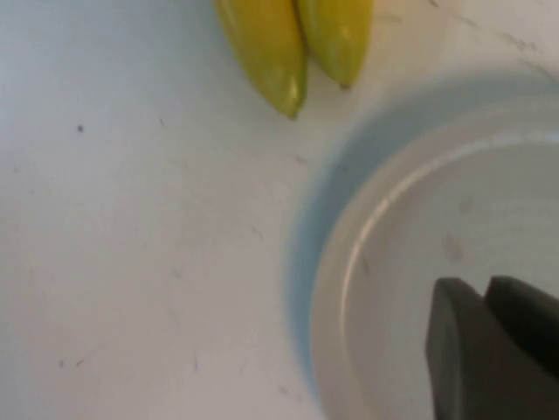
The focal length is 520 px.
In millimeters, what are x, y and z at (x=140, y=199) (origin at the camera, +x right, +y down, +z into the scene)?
(-68, -8, 270)

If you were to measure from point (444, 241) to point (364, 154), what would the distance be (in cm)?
5.3

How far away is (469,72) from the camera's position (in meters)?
0.233

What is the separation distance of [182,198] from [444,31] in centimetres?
14.5

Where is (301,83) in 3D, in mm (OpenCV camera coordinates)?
(13, -59, 236)

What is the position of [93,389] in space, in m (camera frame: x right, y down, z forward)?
(-0.095, 0.093, 0.284)

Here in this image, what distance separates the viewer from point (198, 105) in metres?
0.260

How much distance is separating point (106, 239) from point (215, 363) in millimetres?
85

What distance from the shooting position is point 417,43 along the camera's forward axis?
0.777ft

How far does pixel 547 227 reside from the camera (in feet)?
0.744

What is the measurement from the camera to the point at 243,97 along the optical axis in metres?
0.255

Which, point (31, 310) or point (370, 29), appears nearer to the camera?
point (370, 29)

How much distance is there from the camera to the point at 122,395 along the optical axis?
280 mm

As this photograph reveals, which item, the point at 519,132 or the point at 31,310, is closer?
the point at 519,132

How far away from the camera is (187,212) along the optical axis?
10.45 inches

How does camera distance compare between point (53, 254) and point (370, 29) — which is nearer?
point (370, 29)

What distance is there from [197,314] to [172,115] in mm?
101

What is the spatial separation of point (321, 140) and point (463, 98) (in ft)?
0.213

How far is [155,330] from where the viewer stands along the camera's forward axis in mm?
274

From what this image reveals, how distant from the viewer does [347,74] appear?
23.1 cm

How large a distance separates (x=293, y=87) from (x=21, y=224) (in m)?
0.165
